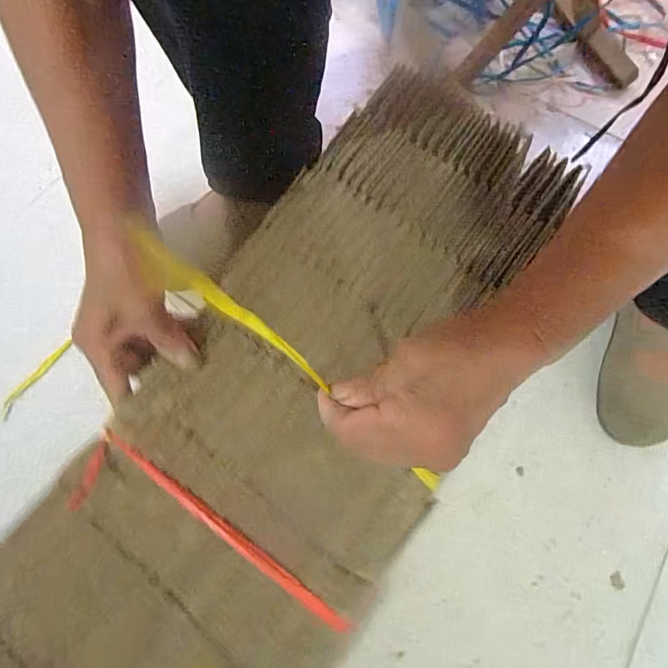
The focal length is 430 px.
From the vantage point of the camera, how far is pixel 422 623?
1.284ft

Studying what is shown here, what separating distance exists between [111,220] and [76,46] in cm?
9.8

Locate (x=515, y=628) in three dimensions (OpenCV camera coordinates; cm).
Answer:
(16.5, 26.8, 39.0)

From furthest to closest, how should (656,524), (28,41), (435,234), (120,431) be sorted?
(656,524), (435,234), (120,431), (28,41)

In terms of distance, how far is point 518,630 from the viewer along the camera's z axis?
38.9 centimetres

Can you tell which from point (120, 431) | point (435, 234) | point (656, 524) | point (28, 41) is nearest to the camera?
point (28, 41)

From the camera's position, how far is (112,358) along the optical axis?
29.9cm

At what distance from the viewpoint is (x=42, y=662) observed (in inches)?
10.35

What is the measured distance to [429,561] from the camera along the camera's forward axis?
0.410 m

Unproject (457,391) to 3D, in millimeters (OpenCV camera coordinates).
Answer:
(57, 27, 198)

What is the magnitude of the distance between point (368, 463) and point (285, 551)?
8.0 cm

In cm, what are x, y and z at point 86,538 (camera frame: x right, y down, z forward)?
(-16.4, 13.6, 28.5)

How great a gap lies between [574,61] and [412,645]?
0.747m

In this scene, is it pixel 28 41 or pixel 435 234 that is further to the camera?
pixel 435 234

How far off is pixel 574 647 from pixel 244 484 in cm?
34.0

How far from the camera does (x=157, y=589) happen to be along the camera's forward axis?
27.5cm

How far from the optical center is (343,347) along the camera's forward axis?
333 mm

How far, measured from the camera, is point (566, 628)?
389mm

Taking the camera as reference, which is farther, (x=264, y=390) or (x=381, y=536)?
(x=264, y=390)

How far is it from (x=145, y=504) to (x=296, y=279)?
197mm

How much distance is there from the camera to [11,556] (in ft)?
0.913

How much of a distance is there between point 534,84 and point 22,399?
74.5 centimetres

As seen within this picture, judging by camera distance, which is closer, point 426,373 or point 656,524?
point 426,373
